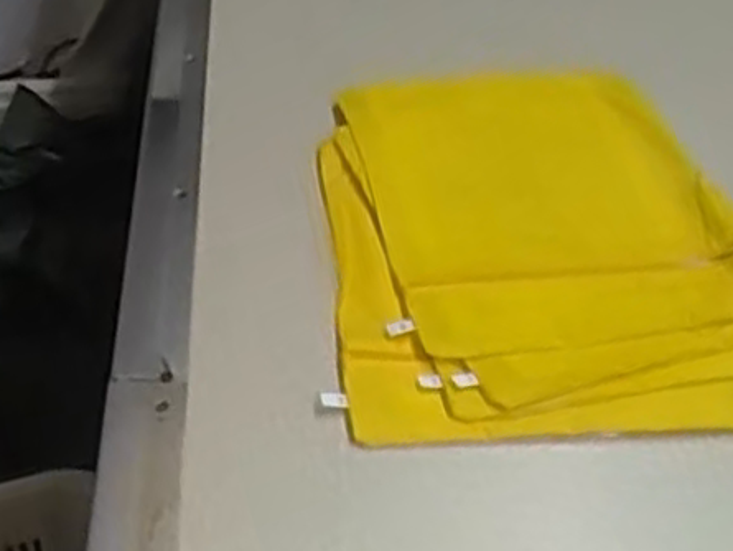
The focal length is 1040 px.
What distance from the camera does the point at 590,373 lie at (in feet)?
2.226

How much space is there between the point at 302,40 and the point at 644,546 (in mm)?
622

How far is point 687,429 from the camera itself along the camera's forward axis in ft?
2.187

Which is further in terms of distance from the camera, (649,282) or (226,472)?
(649,282)

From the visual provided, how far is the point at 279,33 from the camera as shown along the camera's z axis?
1.015 metres

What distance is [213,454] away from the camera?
0.614 meters

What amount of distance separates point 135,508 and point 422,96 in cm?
42.9

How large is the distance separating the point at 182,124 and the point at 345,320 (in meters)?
0.252

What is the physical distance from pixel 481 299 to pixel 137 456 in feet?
0.820

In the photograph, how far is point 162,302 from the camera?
0.701 m

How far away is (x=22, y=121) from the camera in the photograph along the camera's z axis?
150.2 cm

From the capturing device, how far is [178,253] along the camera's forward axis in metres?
0.733

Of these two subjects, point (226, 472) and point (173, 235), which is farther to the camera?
point (173, 235)

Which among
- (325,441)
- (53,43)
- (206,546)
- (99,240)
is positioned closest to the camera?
(206,546)

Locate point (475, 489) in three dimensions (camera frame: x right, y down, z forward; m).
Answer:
(0.063, 0.125, 0.619)

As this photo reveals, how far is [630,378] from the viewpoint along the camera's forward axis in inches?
26.78

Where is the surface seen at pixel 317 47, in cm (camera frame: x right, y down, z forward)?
(-5.0, -23.0, 104.6)

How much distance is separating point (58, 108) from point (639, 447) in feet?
3.633

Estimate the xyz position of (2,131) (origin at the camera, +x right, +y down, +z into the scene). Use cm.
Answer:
(-53.9, -21.4, 151.4)

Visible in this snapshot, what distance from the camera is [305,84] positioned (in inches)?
39.96

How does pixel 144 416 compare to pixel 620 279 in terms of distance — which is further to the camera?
pixel 620 279

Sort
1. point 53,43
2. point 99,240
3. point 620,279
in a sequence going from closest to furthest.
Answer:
point 620,279 < point 99,240 < point 53,43

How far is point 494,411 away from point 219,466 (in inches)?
6.77
